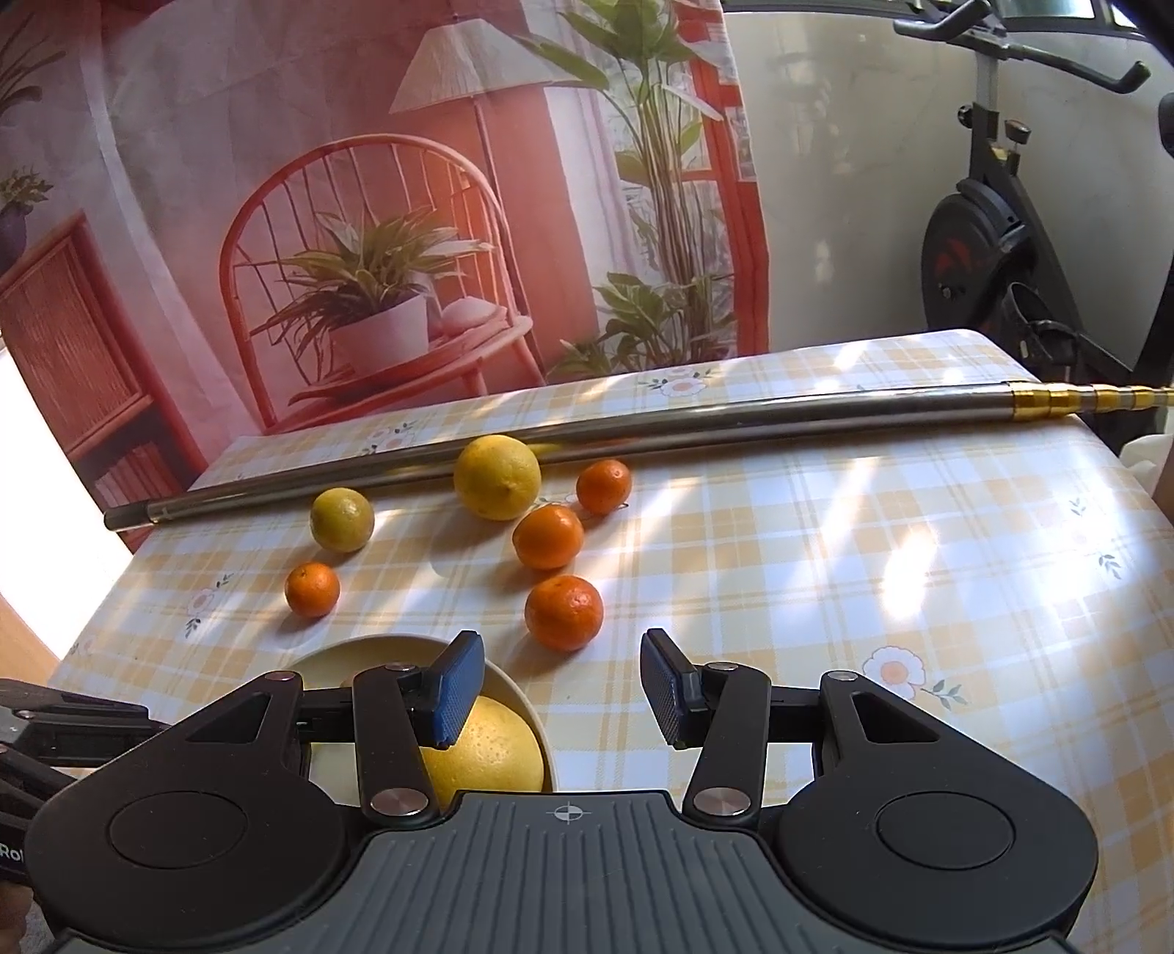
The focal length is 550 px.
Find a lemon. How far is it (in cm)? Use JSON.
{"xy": [495, 475], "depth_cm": 33.5}
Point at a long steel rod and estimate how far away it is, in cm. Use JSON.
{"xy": [808, 415], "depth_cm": 34.0}
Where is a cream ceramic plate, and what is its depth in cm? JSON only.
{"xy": [323, 671], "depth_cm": 26.9}
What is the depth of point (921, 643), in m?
0.214
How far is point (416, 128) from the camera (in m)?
0.576
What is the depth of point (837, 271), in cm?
120.1
